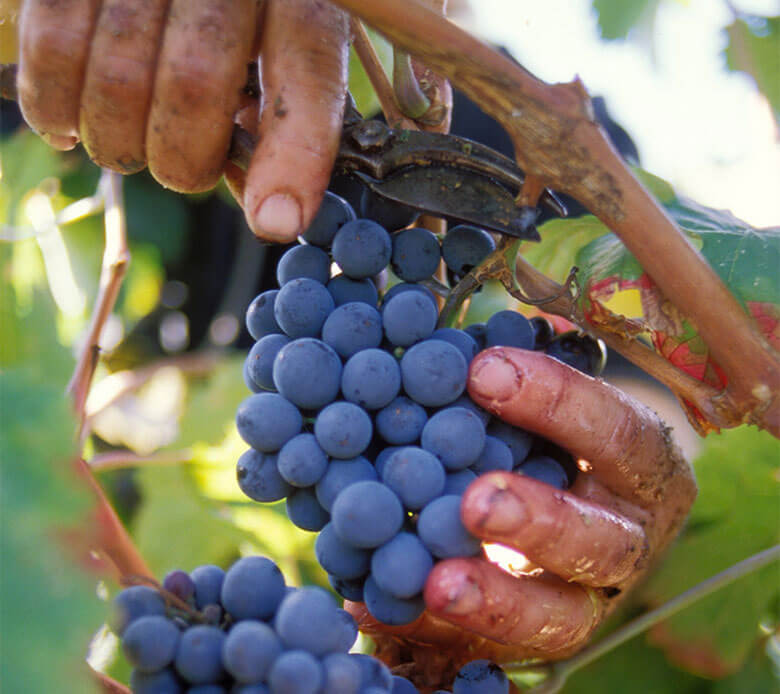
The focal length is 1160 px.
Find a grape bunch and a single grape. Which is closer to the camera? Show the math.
Grape bunch: at (380, 406), depth: about 29.4 cm
Single grape: at (310, 622), depth: about 26.1 cm
Depths: 26.1 < 29.4
Closer: single grape
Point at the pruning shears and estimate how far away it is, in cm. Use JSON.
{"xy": [431, 175], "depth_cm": 30.6}
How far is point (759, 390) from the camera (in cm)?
30.3
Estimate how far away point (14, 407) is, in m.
0.26
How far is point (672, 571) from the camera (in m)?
0.40
